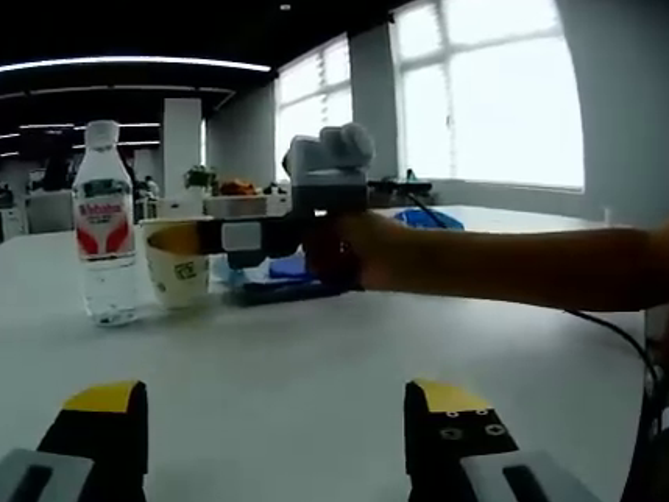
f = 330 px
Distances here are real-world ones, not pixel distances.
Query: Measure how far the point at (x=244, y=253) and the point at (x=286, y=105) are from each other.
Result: 503.8 cm
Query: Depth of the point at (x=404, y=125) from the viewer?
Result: 303.3 cm
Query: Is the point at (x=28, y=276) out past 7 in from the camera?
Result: Yes
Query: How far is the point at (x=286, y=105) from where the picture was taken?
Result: 471.3 cm
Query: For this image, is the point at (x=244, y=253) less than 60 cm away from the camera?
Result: Yes
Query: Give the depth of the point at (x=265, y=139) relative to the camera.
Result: 521.3 cm
